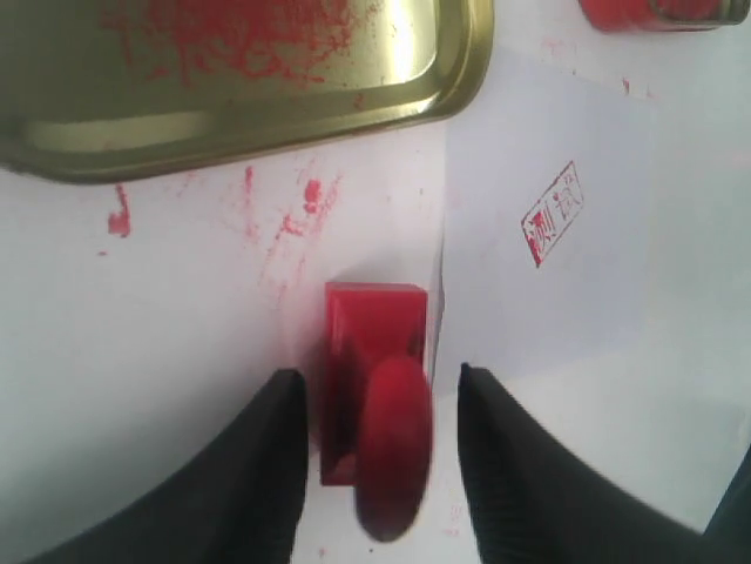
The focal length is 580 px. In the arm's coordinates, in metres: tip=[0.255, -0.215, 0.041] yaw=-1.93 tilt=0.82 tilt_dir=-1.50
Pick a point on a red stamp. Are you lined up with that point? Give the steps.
Red stamp: at (554, 212)
Where the gripper would land if it went straight down: (318, 389)
Offset right in the picture ≈ 0.106 m
Offset up in the picture ≈ 0.043 m
Picture right, in the arm's axes = (cos(yaw), sin(yaw)) = (cos(-1.93), sin(-1.93)) = (-0.352, -0.936)
Picture up, in the arm's axes = (-sin(yaw), cos(yaw)) = (0.936, -0.352)
Move = offset right × picture right + offset up × picture up = 0.106 × (-0.352, -0.936) + 0.043 × (0.936, -0.352) = (0.003, -0.114) m
New position = tip + move = (0.255, -0.215) + (0.003, -0.114) = (0.258, -0.329) m
Length of the move = √(0.003² + (-0.114)²) = 0.114 m
Lined up (within 0.02 m)? 0.114 ≥ 0.02, so no
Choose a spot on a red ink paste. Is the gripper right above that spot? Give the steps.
Red ink paste: at (119, 220)
Where the gripper would land if it went straight down: (318, 389)
Offset right in the picture ≈ -0.044 m
Offset up in the picture ≈ 0.038 m
Picture right, in the arm's axes = (cos(yaw), sin(yaw)) = (cos(-1.93), sin(-1.93)) = (-0.352, -0.936)
Picture up, in the arm's axes = (-sin(yaw), cos(yaw)) = (0.936, -0.352)
Move = offset right × picture right + offset up × picture up = -0.044 × (-0.352, -0.936) + 0.038 × (0.936, -0.352) = (0.051, 0.028) m
New position = tip + move = (0.255, -0.215) + (0.051, 0.028) = (0.306, -0.187) m
Length of the move = √(0.051² + 0.028²) = 0.058 m
Lined up (within 0.02 m)? 0.058 ≥ 0.02, so no
